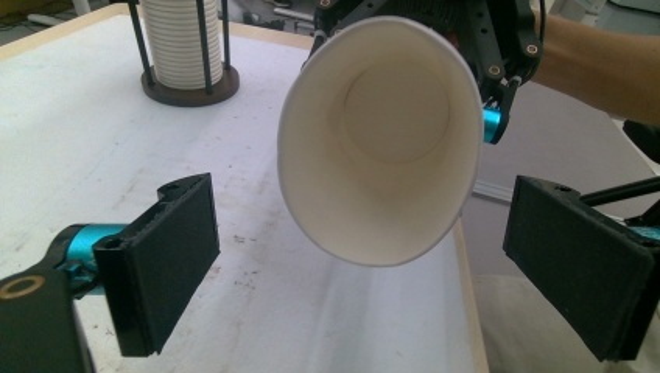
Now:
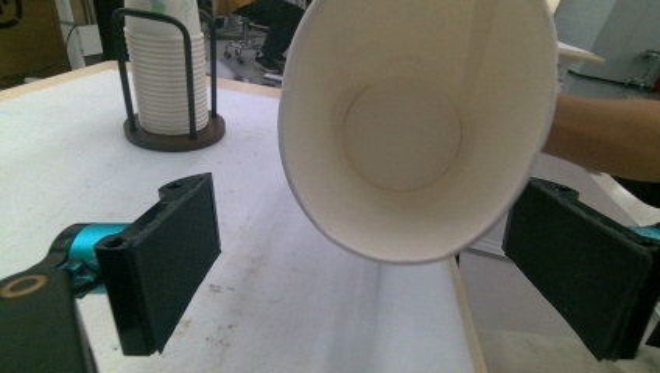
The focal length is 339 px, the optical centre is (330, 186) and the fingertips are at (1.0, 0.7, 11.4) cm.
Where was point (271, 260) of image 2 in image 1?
[288, 214]
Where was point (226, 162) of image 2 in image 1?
[242, 117]
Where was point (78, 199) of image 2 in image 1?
[110, 156]
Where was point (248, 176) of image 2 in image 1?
[263, 131]
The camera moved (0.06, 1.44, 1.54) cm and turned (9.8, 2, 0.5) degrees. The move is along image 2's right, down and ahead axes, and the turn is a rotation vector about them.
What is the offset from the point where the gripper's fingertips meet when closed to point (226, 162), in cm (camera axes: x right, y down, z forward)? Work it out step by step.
Match in image 1: (242, 117)
Lens distortion: small
Corrected for the turn = (242, 117) rotated by (-9.8, -2, -0.5) degrees = (231, 176)
Disparity in y = 176 - 162 = 14 px
Pixels from centre = 176 - 186 = -10 px
Depth = (focal length · move down - pixels from centre · move ahead) / disparity = (339 · 1.44 - (-10) · 1.54) / 14 = (488.16 - (-15.4)) / 14 = 503.56 / 14 = 36.0 cm
Right of the camera = (x - centre x) · depth / focal length = (226 - 330) · 36.0 / 339 = -11.0 cm
Down from the camera = (y - centre y) · depth / focal length = (162 - 186) · 36.0 / 339 = -2.5 cm
From the fingertips = (right, down, depth) - fingertips = (-11.0, -2.5, 36.0) - (1.0, 0.7, 11.4) = (-12.0, -3.2, 24.6) cm
Between the fingers? no
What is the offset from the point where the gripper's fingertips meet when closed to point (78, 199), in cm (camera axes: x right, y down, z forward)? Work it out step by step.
Match in image 1: (110, 156)
Lens distortion: small
Corrected for the turn = (110, 156) rotated by (-9.8, -2, -0.5) degrees = (93, 216)
Disparity in y = 216 - 199 = 17 px
Pixels from centre = 216 - 186 = 30 px
Depth = (focal length · move down - pixels from centre · move ahead) / disparity = (339 · 1.44 - 30 · 1.54) / 17 = (488.16 - 46.2) / 17 = 441.96 / 17 = 26.0 cm
Right of the camera ≈ -19.5 cm
Down from the camera ≈ 1.0 cm
From the fingertips = (right, down, depth) - fingertips = (-19.5, 1.0, 26.0) - (1.0, 0.7, 11.4) = (-20.5, 0.3, 14.6) cm
Between the fingers? no
